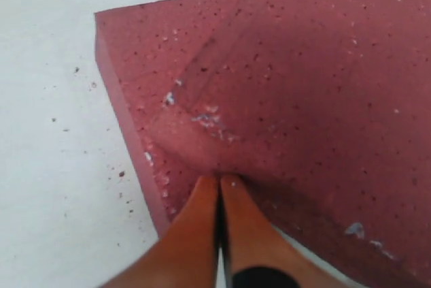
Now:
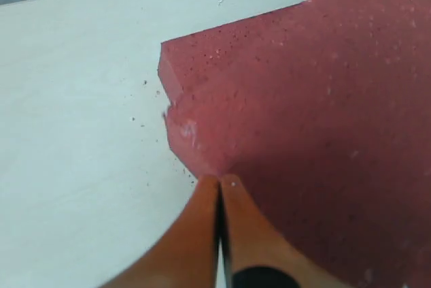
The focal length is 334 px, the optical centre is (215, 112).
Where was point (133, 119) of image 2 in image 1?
[53, 121]
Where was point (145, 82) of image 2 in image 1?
[77, 68]
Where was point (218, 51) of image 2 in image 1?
[176, 31]
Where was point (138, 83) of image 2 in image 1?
[67, 70]
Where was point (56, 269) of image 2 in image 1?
out of view
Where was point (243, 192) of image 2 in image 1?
on the gripper
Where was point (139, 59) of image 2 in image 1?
[71, 38]
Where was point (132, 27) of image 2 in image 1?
out of view
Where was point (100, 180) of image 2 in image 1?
out of view
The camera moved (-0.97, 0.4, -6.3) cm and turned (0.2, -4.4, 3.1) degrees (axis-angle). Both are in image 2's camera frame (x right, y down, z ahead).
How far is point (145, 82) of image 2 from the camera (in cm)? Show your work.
In image 1: (77, 68)
Lens distortion: small
With the camera's turn undone = (77, 68) rotated by (-0.2, 4.4, -3.1) degrees = (104, 77)
Parallax in x = 104 - 145 = -41 px
Pixels from centre = 104 - 215 = -111 px
Depth = (focal length * move right - pixels from centre * move ahead) / parallax = (334 * (-0.97) - (-111) * (-6.3)) / (-41) = (-323.98 - 699.3) / (-41) = -1023.28 / (-41) = 25.0 cm
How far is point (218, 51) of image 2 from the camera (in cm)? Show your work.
In image 1: (176, 31)
Lens distortion: small
With the camera's turn undone = (176, 31) rotated by (-0.2, 4.4, -3.1) degrees = (198, 34)
Parallax in x = 198 - 218 = -20 px
Pixels from centre = 198 - 215 = -17 px
Depth = (focal length * move right - pixels from centre * move ahead) / parallax = (334 * (-0.97) - (-17) * (-6.3)) / (-20) = (-323.98 - 107.1) / (-20) = -431.08 / (-20) = 21.6 cm
